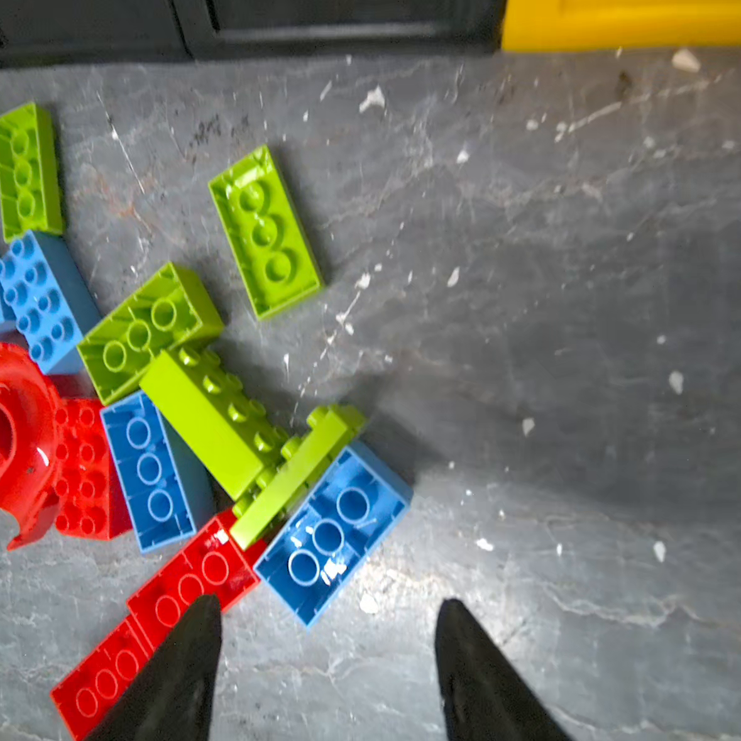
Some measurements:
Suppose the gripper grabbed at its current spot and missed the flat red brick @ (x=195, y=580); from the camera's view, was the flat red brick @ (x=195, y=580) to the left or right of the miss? left
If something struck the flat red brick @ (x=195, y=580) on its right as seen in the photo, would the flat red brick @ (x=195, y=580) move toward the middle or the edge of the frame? the edge
